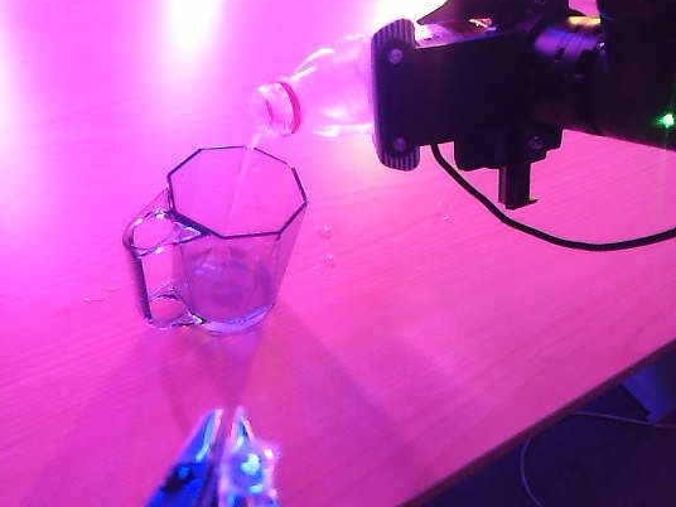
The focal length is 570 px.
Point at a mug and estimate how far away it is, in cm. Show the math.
Pixel: (226, 217)
Edges: (180, 325), (239, 147)
Apparent size = sqrt((239 - 180)**2 + (325 - 147)**2) = 188 px
True size ~ 12.3 cm
Distance = focal length * true size / apparent size = 570 * 12.3 / 188 = 37.3 cm
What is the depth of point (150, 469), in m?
0.31
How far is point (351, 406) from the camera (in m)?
0.35
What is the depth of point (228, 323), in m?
0.37
